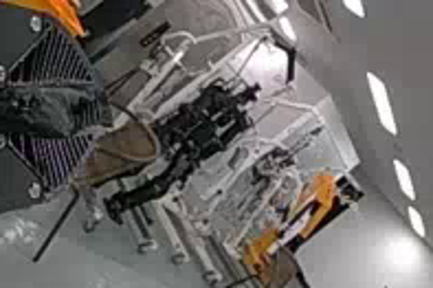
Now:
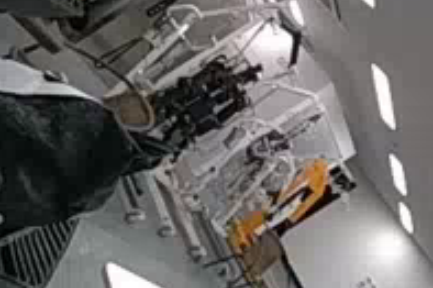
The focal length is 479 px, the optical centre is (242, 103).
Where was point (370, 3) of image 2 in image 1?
[359, 13]
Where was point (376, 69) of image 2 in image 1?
[373, 77]
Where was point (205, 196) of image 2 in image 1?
[215, 220]
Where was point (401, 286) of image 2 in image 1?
out of view
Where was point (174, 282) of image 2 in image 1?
out of view
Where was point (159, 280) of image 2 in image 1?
out of view
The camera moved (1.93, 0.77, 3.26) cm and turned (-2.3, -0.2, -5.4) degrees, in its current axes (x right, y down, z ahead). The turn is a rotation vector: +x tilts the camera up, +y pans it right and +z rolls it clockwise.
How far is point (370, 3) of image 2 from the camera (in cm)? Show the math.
In image 1: (359, 13)
Lens distortion: small
Without the rotation = (359, 13) rotated by (2.3, 0.2, 5.4) degrees = (371, 5)
Disparity in y = 5 - 3 = 2 px, too small to triangulate
Depth ≈ 452.0 cm
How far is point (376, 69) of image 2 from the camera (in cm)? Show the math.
In image 1: (373, 77)
Lens distortion: small
Without the rotation = (373, 77) rotated by (2.3, 0.2, 5.4) degrees = (378, 70)
Disparity in x = 378 - 376 = 2 px, too small to triangulate
Depth ≈ 540.8 cm
